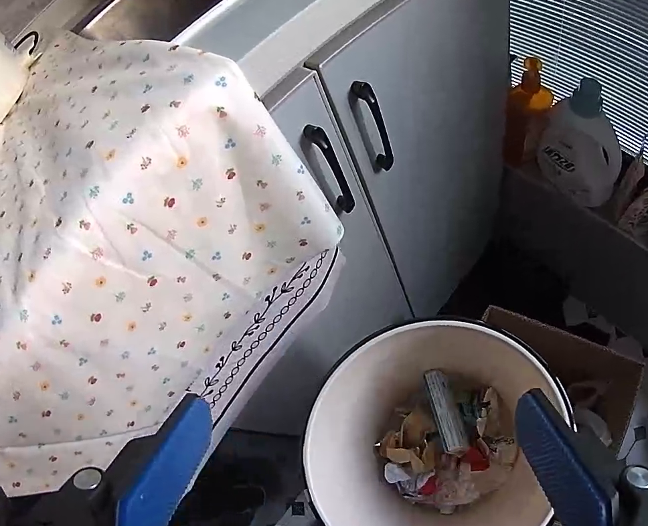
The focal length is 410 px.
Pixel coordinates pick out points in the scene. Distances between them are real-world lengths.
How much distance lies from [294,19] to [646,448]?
3.737 feet

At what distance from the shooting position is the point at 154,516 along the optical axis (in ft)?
0.25

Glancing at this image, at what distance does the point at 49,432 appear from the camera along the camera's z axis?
24.1 cm

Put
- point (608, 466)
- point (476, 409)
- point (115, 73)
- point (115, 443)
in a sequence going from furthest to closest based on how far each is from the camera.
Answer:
point (476, 409) → point (115, 443) → point (115, 73) → point (608, 466)

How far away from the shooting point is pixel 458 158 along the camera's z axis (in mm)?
573

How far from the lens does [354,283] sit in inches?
21.62

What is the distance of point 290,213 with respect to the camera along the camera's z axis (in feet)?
0.99

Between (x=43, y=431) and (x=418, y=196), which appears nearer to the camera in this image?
(x=43, y=431)

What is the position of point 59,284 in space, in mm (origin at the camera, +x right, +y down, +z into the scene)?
(-161, 11, 211)

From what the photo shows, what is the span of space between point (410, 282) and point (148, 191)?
1.783 feet

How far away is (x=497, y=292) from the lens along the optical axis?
975 mm

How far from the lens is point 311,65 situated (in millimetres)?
298

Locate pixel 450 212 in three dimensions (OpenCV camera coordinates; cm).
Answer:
(21.1, -8.6, 66.4)

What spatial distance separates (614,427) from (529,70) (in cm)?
59.4

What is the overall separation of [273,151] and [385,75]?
0.16 meters

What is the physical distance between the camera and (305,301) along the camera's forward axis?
17.04 inches

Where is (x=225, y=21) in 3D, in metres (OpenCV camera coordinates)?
(-0.079, -0.183, 0.269)

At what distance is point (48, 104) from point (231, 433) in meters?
0.46

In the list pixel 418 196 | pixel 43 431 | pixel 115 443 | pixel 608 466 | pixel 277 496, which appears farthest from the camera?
pixel 277 496

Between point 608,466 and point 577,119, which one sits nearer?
point 608,466

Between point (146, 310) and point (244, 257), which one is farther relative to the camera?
point (244, 257)

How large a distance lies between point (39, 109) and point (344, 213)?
0.35 meters

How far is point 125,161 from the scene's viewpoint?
219 mm
